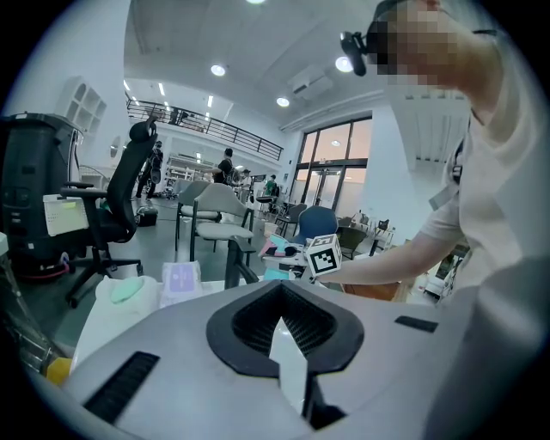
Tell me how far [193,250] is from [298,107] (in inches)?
260.65

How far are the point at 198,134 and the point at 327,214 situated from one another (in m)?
5.468

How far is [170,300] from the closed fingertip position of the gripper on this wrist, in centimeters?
25.7

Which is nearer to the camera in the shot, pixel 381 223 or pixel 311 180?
pixel 381 223

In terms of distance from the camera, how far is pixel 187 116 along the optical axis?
12.670 feet

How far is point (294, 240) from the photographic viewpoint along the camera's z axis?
1.300 metres

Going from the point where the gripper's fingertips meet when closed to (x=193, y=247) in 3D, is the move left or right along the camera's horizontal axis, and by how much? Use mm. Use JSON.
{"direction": "left", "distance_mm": 620}

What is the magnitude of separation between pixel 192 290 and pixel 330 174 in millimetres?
5114

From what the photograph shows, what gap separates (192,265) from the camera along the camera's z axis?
0.285 m

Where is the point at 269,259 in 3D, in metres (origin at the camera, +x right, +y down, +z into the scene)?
(-0.021, 0.106, 0.320)

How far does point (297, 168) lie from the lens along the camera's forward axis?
5914mm

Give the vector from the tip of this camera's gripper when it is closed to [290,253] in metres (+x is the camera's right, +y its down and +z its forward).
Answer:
(0.031, 0.047, 0.258)

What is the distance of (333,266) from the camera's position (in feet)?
0.899

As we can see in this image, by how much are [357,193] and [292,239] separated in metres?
3.455

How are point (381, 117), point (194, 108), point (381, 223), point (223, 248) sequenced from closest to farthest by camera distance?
point (223, 248)
point (381, 223)
point (381, 117)
point (194, 108)

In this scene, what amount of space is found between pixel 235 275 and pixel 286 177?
245.11 inches

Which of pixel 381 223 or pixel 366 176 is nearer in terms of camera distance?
pixel 381 223

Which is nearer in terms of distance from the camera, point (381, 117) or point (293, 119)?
point (381, 117)

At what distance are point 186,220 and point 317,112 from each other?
18.672 ft

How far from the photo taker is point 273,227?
2.523 m

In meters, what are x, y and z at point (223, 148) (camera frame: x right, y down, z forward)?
(-2.258, -2.913, 4.762)

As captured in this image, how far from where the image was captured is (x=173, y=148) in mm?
4539

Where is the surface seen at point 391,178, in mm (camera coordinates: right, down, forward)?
(2865, -1014, 2576)

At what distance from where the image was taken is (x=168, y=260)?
3.327 ft

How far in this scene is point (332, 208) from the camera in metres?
4.328

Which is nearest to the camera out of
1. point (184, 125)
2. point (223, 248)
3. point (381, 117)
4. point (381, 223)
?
point (223, 248)

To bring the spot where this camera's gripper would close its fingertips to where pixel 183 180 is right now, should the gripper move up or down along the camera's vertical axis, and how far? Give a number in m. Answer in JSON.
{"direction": "up", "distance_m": 0.788}
